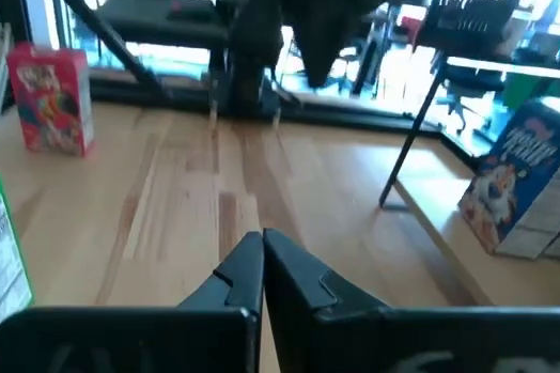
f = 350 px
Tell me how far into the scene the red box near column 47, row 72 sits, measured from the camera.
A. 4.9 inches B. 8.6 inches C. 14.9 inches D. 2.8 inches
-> C
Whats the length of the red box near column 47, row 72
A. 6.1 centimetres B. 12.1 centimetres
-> B
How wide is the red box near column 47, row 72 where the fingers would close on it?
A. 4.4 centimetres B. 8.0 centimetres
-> B
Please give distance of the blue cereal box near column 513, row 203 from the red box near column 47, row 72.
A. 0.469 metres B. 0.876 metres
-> A
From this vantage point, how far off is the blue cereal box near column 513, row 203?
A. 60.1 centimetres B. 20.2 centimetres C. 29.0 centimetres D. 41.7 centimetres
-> C
